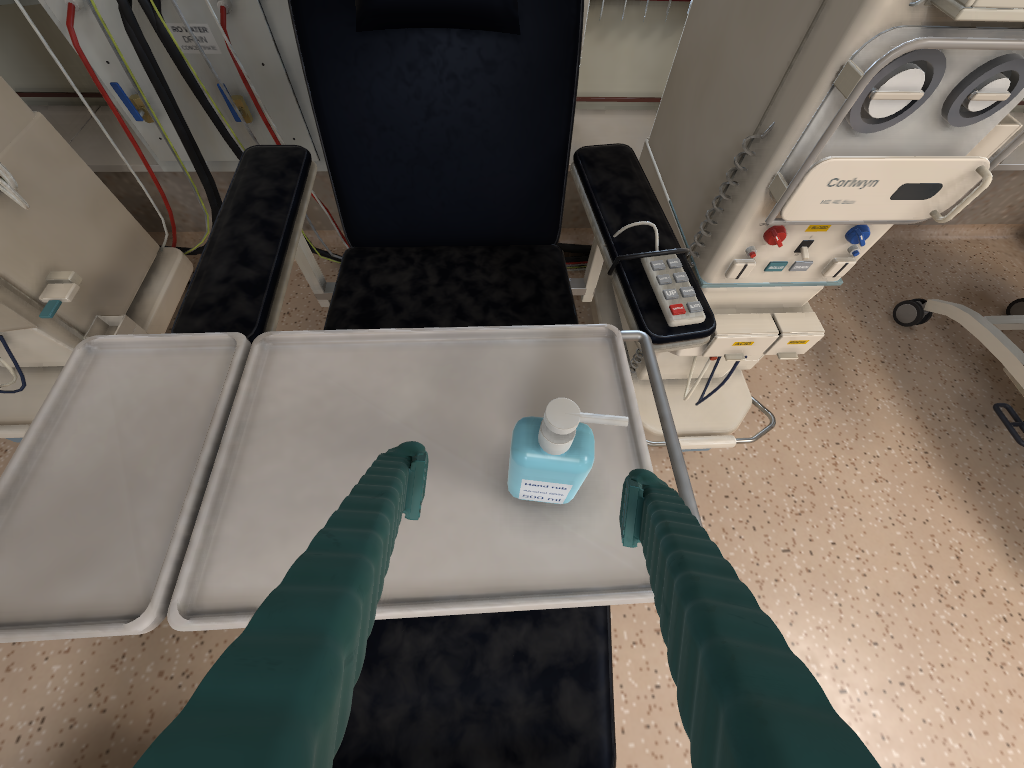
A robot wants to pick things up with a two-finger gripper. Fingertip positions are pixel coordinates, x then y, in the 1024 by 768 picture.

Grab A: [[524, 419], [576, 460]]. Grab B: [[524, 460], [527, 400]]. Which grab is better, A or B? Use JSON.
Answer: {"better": "A", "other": "slips"}

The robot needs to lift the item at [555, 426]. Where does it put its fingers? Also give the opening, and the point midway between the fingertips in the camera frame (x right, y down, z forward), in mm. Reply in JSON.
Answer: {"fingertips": [[534, 440], [623, 430]], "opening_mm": 75, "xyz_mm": [56, 42, 342]}

